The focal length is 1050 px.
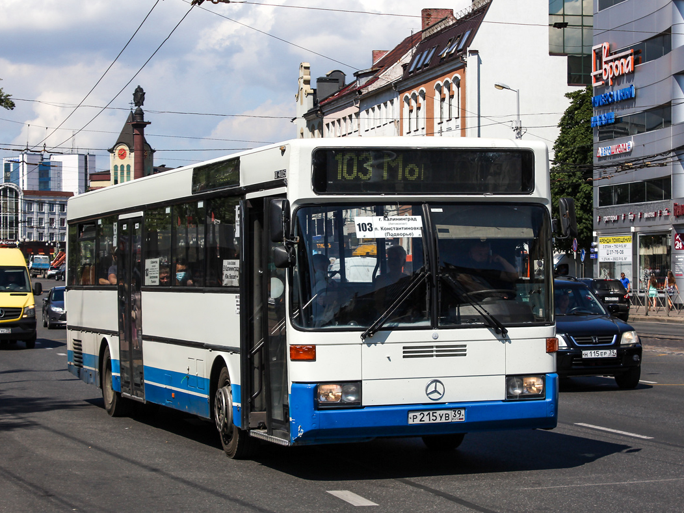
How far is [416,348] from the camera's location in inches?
327

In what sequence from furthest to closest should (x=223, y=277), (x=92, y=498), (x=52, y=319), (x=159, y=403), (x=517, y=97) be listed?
(x=517, y=97) → (x=52, y=319) → (x=159, y=403) → (x=223, y=277) → (x=92, y=498)

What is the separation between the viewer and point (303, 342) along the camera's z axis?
320 inches

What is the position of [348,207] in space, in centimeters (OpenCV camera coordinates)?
(5, -39, 839)

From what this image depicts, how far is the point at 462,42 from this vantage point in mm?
63176

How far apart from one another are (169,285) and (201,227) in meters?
1.15

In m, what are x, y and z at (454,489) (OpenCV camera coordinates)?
(0.85, 1.77, 8.01)

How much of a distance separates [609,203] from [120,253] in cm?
4488

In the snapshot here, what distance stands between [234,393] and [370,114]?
6931 cm

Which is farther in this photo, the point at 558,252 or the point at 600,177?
the point at 558,252

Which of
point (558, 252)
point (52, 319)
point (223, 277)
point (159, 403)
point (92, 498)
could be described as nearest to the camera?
point (92, 498)

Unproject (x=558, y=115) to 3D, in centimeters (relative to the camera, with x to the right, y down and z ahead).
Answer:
(1357, -886, 6622)

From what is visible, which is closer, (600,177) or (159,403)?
(159,403)

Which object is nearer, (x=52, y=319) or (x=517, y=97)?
(x=52, y=319)

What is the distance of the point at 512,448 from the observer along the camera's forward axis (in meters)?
10.2

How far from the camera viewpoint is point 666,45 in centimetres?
4904

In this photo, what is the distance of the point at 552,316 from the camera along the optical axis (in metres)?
8.72

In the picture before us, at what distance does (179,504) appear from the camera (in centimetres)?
760

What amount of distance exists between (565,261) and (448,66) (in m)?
14.2

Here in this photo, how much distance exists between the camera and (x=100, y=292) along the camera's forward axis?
13.9 metres

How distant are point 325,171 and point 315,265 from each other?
79cm

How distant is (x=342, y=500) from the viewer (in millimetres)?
7649

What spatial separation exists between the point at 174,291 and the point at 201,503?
3873 mm
